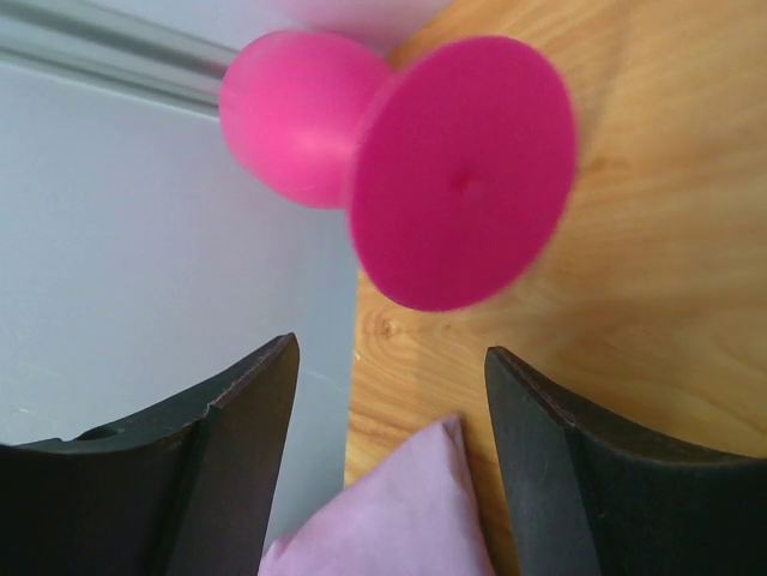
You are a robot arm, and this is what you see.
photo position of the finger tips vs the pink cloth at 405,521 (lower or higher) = higher
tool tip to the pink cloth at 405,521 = 7.1 centimeters
